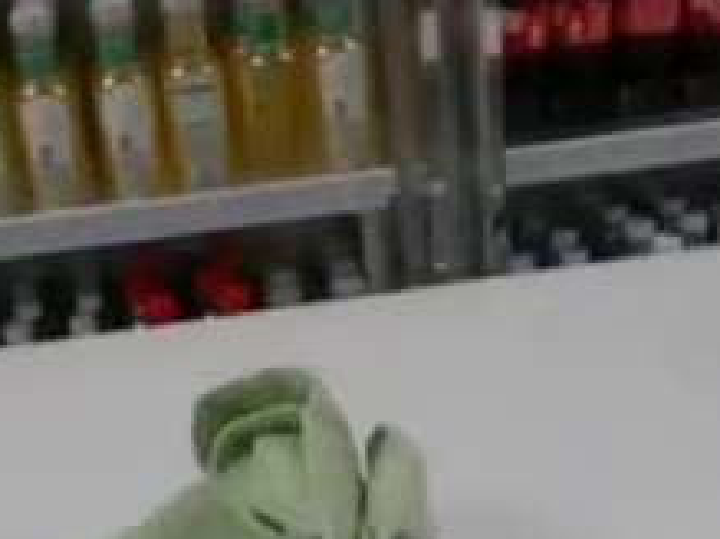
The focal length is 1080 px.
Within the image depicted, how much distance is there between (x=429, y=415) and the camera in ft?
1.52

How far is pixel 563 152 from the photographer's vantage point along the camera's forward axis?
113.6cm

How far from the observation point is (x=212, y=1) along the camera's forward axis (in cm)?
112.9

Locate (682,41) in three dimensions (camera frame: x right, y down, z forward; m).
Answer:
(0.341, -0.242, 1.173)

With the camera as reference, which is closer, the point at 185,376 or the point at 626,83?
the point at 185,376

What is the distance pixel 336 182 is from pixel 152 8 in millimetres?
261

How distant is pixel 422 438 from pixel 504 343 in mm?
100

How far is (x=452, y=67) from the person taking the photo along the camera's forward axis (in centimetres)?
98.9

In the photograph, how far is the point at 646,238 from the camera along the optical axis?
1.26m

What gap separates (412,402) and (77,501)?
151 mm

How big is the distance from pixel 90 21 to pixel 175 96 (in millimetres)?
117

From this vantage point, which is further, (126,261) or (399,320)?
(126,261)

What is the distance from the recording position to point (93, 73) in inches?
42.31

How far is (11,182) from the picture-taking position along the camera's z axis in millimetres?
1059

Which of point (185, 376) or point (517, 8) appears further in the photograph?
point (517, 8)

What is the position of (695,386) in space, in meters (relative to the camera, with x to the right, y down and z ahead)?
(0.145, 0.051, 0.474)

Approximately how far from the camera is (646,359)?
0.50 meters
